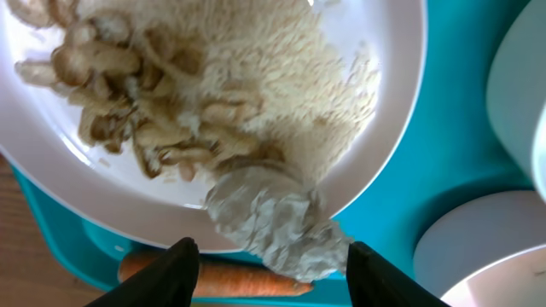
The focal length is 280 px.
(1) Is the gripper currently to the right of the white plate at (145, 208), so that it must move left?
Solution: yes
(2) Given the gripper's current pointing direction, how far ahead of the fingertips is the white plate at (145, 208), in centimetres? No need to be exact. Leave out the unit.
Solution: 6
